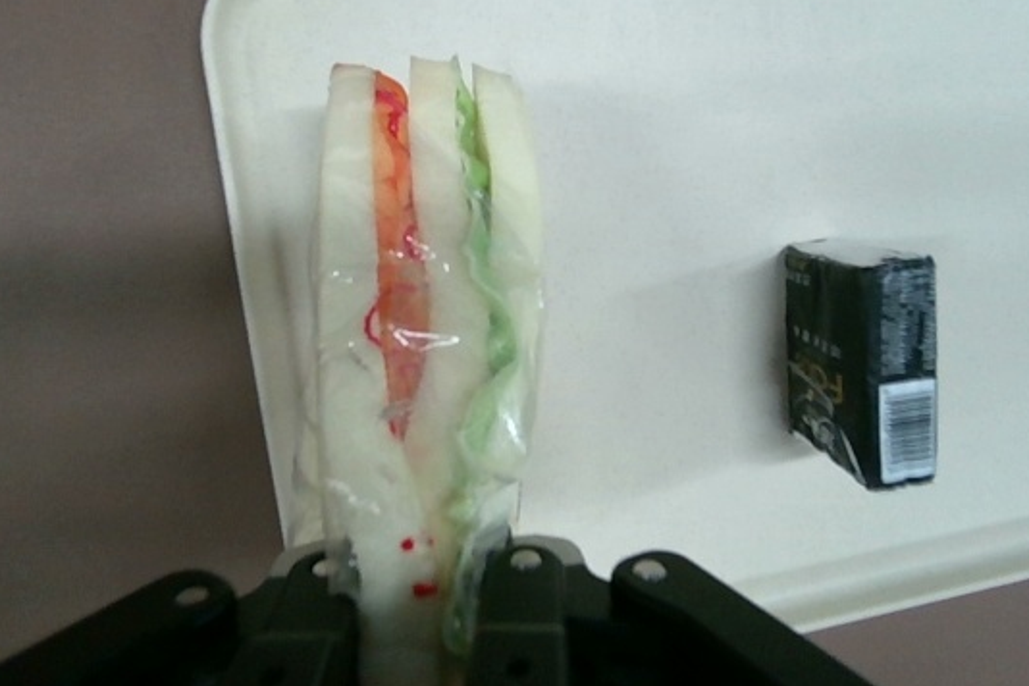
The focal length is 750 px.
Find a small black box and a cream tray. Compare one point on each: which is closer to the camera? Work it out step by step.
Small black box: pixel (862, 359), depth ≈ 24.2 cm
Cream tray: pixel (688, 74), depth ≈ 27.2 cm
Comparison: 24.2 < 27.2
Answer: small black box
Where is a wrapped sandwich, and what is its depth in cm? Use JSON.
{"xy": [422, 343], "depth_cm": 13.7}
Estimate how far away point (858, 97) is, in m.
0.286
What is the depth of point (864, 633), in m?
0.311
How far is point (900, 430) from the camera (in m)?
0.244
